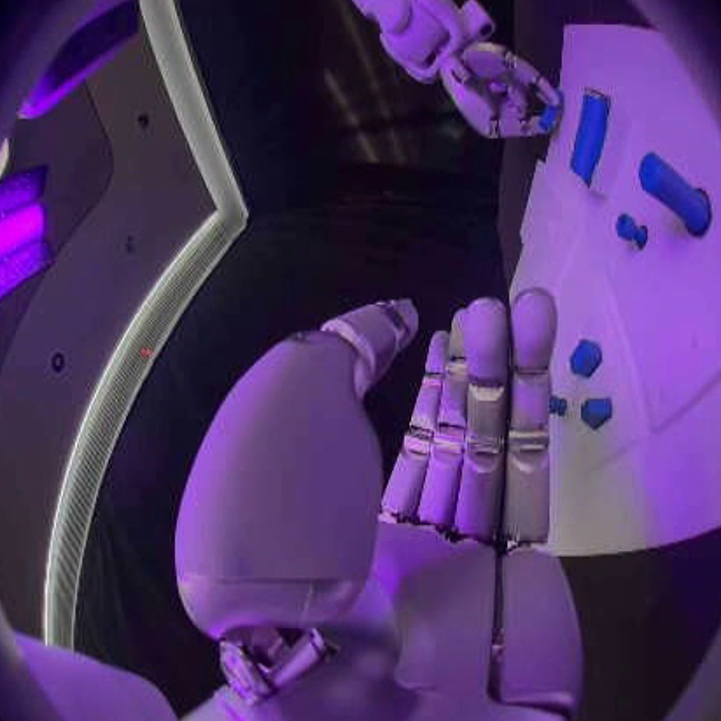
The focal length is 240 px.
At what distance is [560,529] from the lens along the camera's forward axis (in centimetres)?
13.0

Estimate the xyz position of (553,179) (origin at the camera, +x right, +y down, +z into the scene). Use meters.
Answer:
(0.234, -0.184, 0.201)

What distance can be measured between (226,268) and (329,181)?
2.293 ft

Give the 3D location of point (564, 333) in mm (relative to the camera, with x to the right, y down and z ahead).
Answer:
(200, -25, 180)

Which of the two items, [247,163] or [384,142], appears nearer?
[384,142]

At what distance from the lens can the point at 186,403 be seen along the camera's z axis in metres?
0.871

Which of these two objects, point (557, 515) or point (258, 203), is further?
point (258, 203)

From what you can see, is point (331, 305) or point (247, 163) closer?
point (331, 305)

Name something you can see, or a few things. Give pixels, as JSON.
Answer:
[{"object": "block", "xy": [588, 133]}]

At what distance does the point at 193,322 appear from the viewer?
3.551 feet

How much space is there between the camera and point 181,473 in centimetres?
74.3

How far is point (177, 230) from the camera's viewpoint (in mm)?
1129

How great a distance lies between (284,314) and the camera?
3.061 ft

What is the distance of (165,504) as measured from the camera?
2.296ft

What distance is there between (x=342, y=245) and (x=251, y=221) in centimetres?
81.0

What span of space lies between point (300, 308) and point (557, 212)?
864 mm

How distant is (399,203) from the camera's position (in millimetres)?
1097

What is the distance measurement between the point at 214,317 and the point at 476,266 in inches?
47.15
